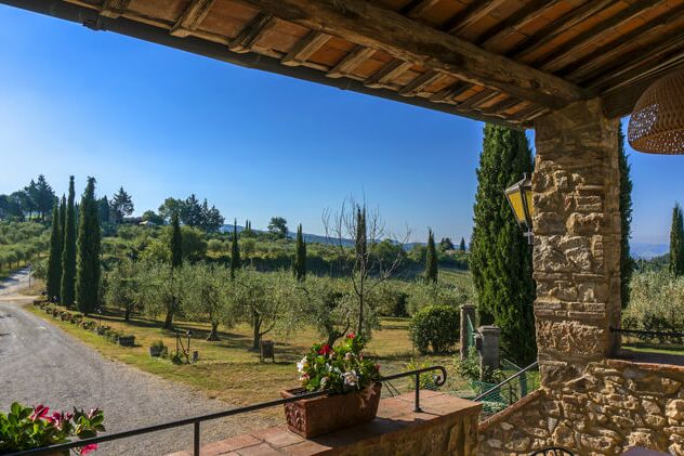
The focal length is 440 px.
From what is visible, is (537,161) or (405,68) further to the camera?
(537,161)

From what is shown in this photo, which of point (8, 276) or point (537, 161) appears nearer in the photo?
point (537, 161)

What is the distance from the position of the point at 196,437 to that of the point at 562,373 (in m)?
3.04

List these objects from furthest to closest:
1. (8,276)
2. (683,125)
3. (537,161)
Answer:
(8,276), (537,161), (683,125)

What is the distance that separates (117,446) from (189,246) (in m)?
35.5

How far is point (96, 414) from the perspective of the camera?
1.77 metres

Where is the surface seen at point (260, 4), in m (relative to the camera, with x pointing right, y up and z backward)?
(-0.36, 0.98, -1.95)

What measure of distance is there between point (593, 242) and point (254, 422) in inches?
297

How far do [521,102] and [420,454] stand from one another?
2817mm

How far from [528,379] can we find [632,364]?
11.2ft

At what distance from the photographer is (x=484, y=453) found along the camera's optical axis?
391cm

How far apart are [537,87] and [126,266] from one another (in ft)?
92.3

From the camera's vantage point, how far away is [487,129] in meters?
10.8

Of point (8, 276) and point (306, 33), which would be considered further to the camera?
point (8, 276)

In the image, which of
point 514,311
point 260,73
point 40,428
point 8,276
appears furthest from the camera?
point 8,276

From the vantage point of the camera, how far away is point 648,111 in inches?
93.3

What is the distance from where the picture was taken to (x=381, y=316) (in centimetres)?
2495

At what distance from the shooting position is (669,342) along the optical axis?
12461 millimetres

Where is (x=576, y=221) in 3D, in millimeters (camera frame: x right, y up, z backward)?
(1955, 54, -3699)

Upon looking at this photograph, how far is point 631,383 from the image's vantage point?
3385 mm

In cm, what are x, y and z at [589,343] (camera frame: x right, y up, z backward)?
(198, -93, -355)

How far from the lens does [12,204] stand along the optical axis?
260 feet

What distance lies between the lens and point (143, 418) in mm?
9195
